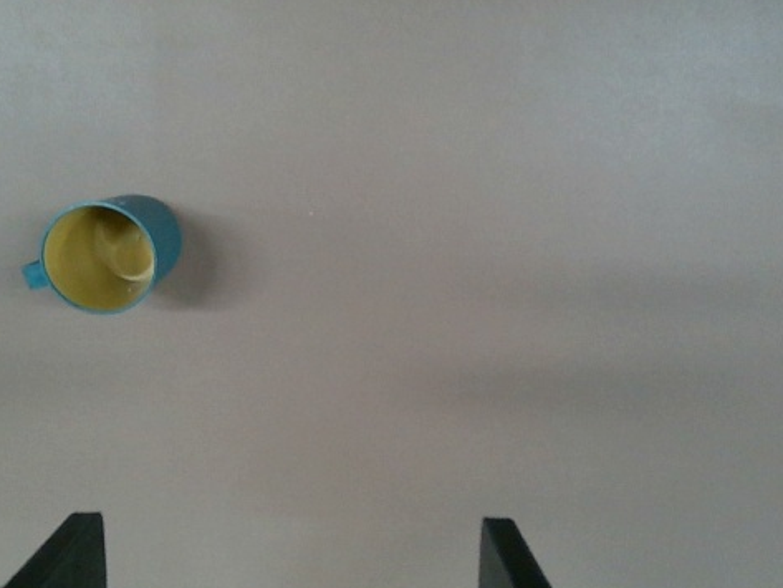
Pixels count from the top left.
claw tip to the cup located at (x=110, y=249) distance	17.2in.
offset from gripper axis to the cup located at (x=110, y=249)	Left 7.1in / up 2.2in.
